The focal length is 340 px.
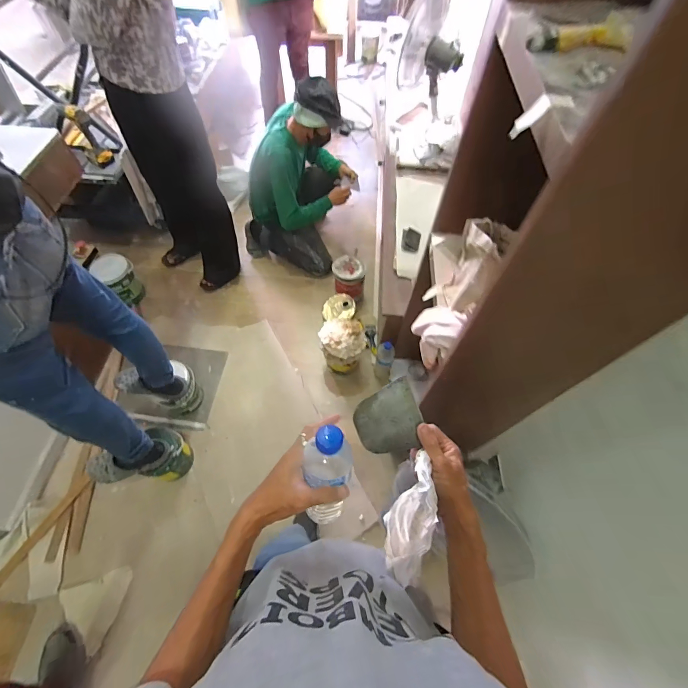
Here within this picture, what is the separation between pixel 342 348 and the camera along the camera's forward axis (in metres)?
1.44

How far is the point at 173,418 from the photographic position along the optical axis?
1.44 m

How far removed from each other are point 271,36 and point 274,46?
54mm

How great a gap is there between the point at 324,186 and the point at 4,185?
1585mm

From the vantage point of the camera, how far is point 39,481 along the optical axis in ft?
4.22

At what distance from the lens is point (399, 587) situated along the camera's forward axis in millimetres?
428

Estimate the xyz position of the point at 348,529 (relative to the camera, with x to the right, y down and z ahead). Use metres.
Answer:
(0.018, 0.721, 1.329)

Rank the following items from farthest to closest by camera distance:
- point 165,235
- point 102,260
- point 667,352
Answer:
point 165,235
point 102,260
point 667,352

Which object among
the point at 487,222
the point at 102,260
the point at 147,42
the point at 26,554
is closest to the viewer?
the point at 487,222

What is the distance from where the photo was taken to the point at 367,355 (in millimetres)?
1668

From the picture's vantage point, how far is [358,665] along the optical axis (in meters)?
0.22

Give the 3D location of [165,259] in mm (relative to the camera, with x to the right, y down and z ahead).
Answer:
(-990, -469, 1893)

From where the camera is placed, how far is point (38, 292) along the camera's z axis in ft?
2.19

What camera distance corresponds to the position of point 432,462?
47.6 cm

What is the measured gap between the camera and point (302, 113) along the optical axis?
1444mm

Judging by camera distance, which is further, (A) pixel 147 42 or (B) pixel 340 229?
(B) pixel 340 229

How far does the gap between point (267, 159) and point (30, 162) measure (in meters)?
0.88

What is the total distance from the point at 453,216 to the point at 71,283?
92.8 centimetres

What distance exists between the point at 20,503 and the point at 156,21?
1.66 m

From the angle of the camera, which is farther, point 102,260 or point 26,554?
point 102,260

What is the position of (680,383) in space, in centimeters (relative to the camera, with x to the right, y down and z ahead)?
(55.5, 6.6, 56.4)

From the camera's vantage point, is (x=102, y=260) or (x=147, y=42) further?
(x=102, y=260)

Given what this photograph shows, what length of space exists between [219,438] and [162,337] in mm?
587
